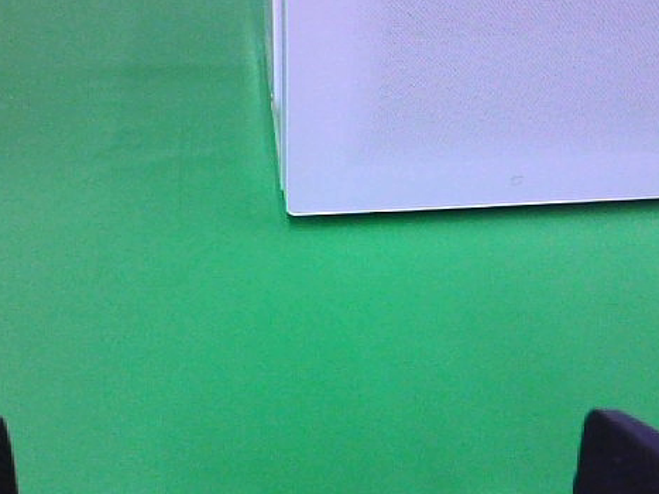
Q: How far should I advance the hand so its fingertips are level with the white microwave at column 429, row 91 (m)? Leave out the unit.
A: 0.386
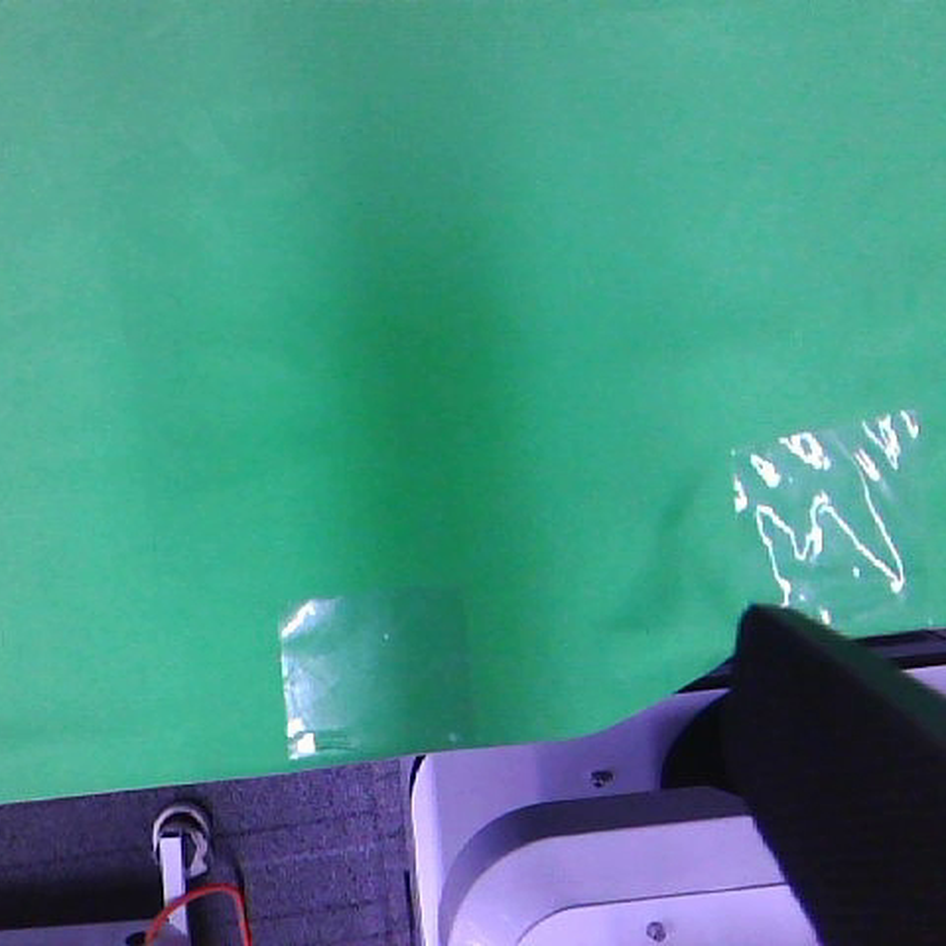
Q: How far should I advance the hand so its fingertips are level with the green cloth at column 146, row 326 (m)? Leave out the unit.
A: 0.205
